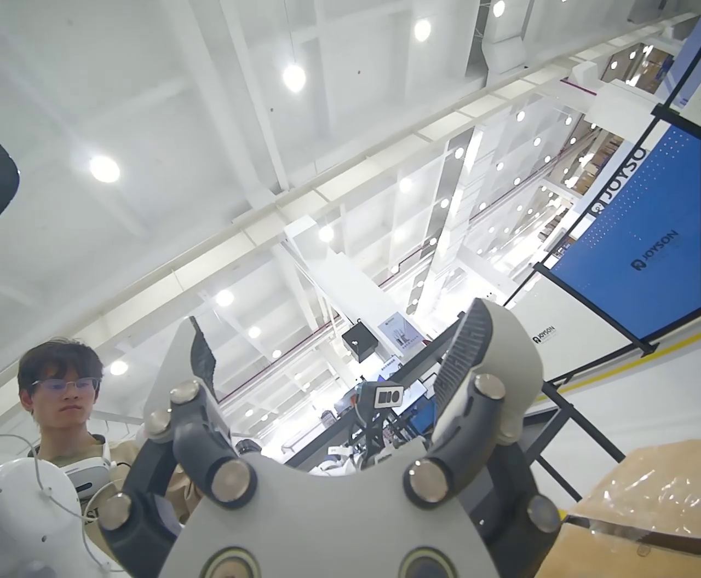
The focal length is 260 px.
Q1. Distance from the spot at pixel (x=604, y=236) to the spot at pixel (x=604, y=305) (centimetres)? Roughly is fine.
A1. From the spot at pixel (x=604, y=305) to the spot at pixel (x=604, y=236) it is 61 centimetres.

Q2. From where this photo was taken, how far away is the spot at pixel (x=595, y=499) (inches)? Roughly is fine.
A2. Relative to the camera, the spot at pixel (x=595, y=499) sits at a depth of 10 inches.

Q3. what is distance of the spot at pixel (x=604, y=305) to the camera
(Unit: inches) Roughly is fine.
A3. The estimated depth of the spot at pixel (x=604, y=305) from the camera is 79 inches.

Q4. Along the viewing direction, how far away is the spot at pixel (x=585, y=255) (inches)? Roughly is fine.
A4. The spot at pixel (x=585, y=255) appears at a camera distance of 76 inches.

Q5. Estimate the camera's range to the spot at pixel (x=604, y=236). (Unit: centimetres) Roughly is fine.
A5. Relative to the camera, the spot at pixel (x=604, y=236) sits at a depth of 177 centimetres.

